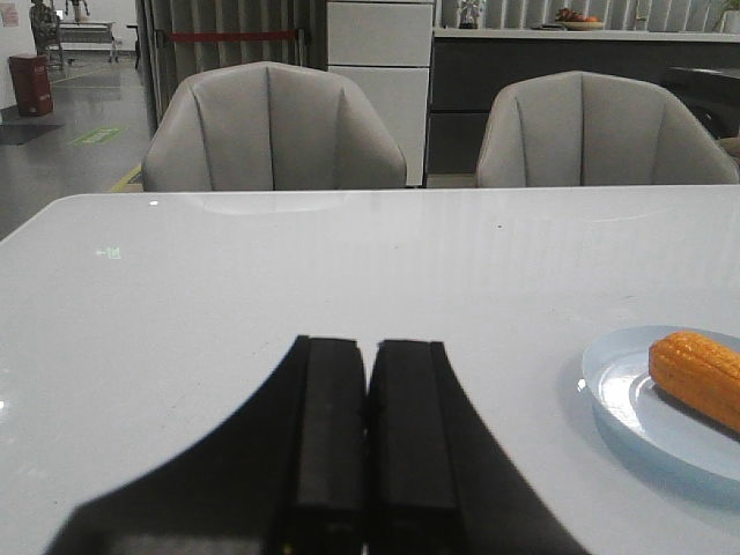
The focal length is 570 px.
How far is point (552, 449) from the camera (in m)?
0.37
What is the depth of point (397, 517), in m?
0.07
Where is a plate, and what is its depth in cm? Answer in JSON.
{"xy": [633, 404], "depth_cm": 41.4}
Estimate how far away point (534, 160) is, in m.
1.11
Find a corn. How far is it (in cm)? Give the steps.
Position in the image: (692, 367)
Endpoints: (687, 404), (719, 344)
Span in the image = √((719 - 687)² + (404 - 344)²) = 68 px
True span ≈ 5.0 cm
Distance = focal length × true span / span in the image = 570 × 5.0 / 68 = 41.9 cm
